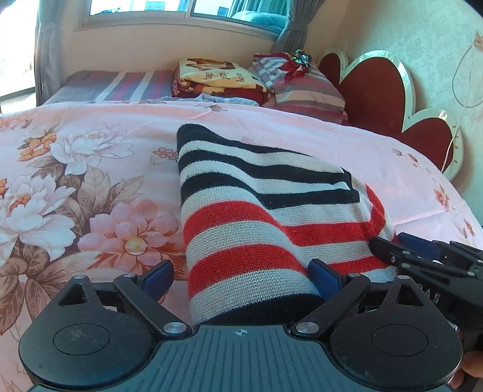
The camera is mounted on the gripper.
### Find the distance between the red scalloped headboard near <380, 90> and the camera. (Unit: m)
1.078

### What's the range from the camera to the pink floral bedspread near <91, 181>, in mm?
194

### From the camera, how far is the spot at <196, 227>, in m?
0.128

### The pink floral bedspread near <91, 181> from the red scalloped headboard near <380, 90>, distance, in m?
1.521

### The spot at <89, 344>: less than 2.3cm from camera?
No.

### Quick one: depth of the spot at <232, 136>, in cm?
28.6

